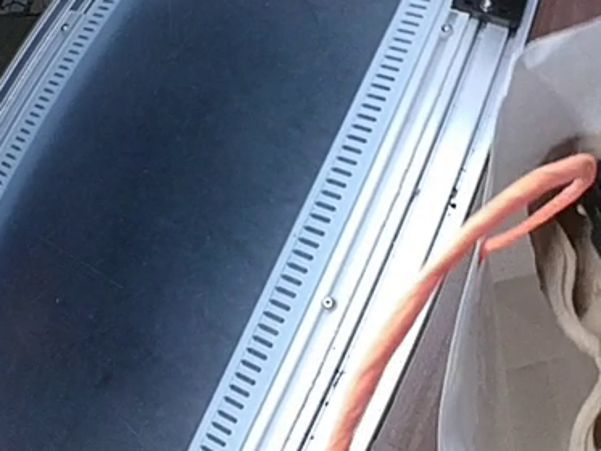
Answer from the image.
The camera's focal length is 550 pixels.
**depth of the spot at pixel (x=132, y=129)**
About 52.6 cm

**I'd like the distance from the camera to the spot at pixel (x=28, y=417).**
About 45.6 cm

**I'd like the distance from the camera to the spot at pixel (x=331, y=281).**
About 43.2 cm

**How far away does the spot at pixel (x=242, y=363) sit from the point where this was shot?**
About 42.8 cm

